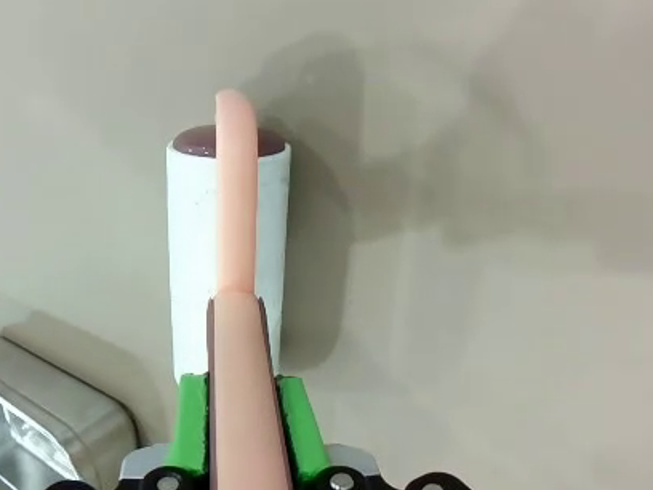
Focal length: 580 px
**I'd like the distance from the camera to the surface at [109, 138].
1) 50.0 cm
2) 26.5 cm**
2)

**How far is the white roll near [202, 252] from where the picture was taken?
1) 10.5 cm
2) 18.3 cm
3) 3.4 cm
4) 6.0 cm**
2)

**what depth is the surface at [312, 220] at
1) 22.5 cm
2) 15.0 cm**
1)

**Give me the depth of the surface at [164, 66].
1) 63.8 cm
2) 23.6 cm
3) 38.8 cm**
2)

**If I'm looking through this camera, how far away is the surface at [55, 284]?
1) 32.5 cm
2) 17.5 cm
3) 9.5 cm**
1)

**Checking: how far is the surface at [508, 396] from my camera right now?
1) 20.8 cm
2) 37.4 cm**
1)

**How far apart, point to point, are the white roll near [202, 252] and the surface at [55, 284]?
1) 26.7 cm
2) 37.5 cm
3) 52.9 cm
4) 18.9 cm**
4)

